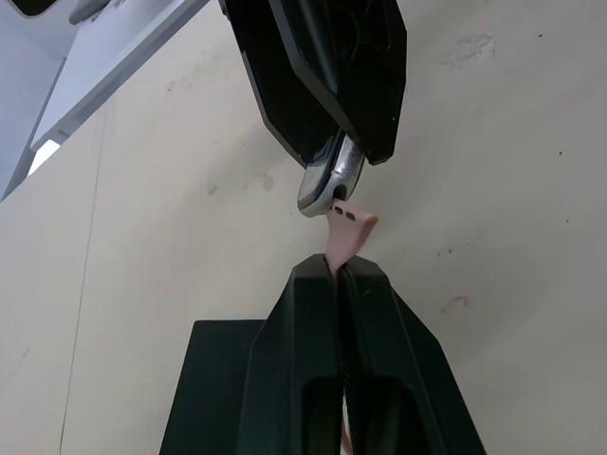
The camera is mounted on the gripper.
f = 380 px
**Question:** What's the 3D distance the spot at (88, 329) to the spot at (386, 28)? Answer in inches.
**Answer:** around 11.6 inches

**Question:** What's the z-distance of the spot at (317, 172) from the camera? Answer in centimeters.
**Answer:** around 10.4 centimeters

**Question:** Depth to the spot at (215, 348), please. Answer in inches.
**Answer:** around 7.5 inches

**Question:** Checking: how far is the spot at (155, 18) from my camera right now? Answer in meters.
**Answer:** around 0.719 meters

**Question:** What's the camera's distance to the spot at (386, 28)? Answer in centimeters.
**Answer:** around 8.4 centimeters

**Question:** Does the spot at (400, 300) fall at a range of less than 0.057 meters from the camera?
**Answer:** no

